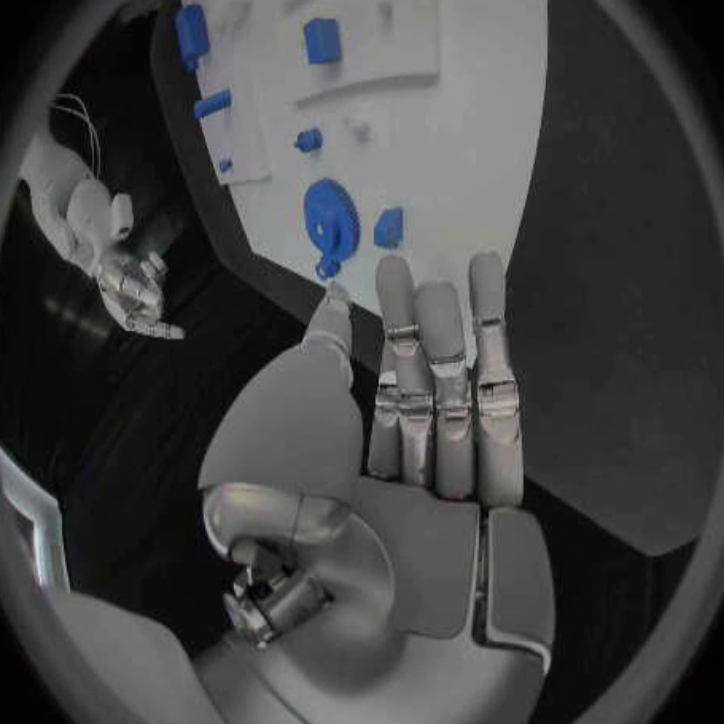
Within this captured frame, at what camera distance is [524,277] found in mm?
116

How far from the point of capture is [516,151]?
0.247 ft

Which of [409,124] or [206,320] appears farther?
[206,320]

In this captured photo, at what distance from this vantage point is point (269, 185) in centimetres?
19.8

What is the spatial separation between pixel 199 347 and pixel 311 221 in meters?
1.04

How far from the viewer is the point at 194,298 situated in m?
1.11

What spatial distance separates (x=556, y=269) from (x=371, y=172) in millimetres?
132

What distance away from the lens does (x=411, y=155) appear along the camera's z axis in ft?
0.36

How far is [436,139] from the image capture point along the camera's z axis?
94 mm

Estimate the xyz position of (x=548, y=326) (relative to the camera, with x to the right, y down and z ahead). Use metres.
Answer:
(0.130, -0.019, 0.119)

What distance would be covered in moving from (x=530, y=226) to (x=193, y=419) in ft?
3.34

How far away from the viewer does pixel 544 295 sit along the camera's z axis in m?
0.11

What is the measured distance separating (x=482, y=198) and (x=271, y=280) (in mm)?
330

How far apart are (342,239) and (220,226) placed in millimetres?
355

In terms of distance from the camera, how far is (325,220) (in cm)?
16.8

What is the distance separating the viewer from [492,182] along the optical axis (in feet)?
0.30

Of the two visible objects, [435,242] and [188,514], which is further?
[188,514]

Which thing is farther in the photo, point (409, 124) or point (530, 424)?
point (530, 424)

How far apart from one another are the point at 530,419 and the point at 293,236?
29.1cm

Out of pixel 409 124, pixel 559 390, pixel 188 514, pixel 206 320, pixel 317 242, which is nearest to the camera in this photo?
pixel 409 124

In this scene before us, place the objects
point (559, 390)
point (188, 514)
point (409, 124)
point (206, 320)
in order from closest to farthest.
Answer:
point (409, 124) → point (559, 390) → point (188, 514) → point (206, 320)

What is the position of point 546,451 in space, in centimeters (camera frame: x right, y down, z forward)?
(18.8, 7.4, 16.9)

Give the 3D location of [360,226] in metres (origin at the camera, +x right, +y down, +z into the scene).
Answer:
(-0.002, -0.089, 0.167)
